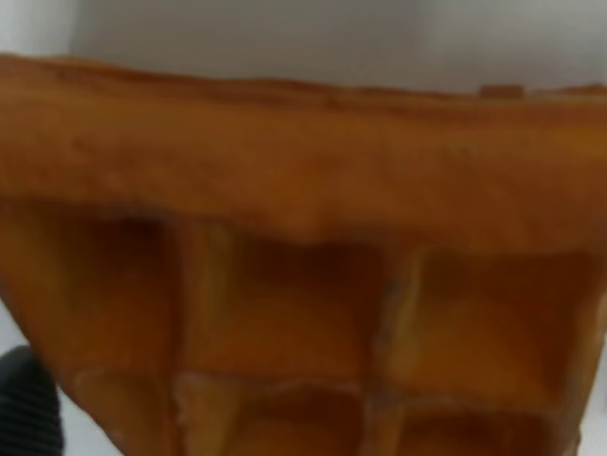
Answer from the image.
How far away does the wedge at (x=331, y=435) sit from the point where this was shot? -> About 9.8 cm.
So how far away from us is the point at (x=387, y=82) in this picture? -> About 10.0 cm.
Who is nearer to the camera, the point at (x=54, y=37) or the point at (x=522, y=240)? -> The point at (x=522, y=240).
